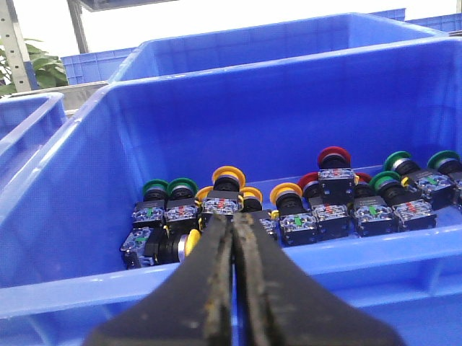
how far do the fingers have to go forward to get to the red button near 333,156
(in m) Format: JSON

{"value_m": 0.291}

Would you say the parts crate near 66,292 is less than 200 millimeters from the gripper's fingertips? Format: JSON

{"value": true}

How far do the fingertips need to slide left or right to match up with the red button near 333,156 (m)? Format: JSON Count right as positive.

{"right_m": 0.123}

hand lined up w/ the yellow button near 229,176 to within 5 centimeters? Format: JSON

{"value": false}

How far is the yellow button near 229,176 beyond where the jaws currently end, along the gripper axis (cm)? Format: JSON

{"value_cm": 26.2}

